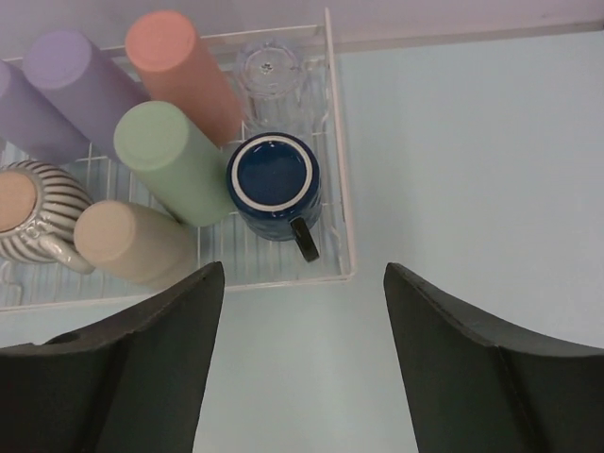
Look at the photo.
### Out of the half-hidden navy mug at pixel (x=274, y=174) and the dish rack, which is closer in?
The half-hidden navy mug.

### Measured side to side, is the pale green cup at pixel (x=181, y=167) larger than 3 centimeters? (Y/N)
Y.

### For a two-finger grasp, how wide is the tan cup at pixel (x=130, y=241)?
6.3 centimeters.

### i need the depth for the pale green cup at pixel (x=181, y=167)
29.3 centimeters.

### From the image, estimate how long the tan cup at pixel (x=130, y=241) really is.
11.9 centimeters.

